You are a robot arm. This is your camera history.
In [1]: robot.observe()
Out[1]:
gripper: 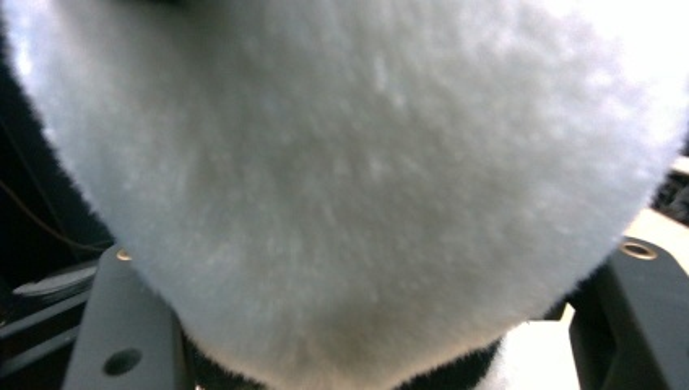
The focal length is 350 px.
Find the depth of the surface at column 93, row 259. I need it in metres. approx. 1.4 meters
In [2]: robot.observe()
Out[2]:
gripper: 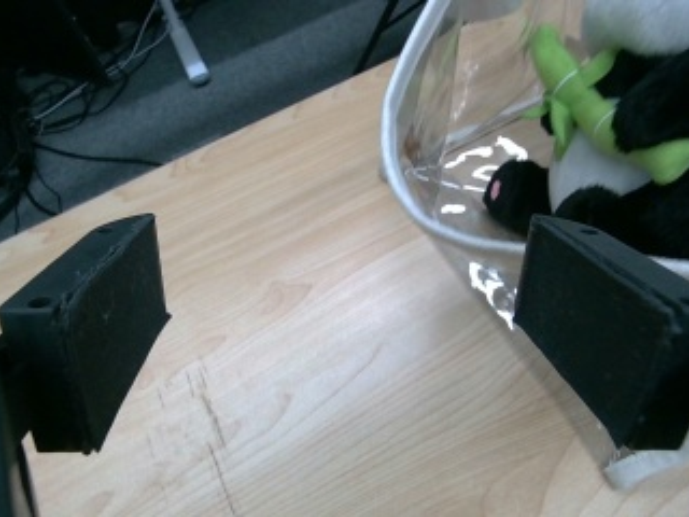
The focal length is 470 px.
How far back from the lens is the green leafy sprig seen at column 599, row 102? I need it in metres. approx. 0.2 meters
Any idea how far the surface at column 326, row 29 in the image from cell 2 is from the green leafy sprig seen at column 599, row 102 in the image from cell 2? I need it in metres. approx. 1.6 meters
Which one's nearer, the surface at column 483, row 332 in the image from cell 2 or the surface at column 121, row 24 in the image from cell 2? the surface at column 483, row 332 in the image from cell 2
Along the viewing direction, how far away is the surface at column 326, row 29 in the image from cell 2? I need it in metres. approx. 1.7 meters
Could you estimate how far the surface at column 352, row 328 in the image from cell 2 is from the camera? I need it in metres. approx. 0.3 meters
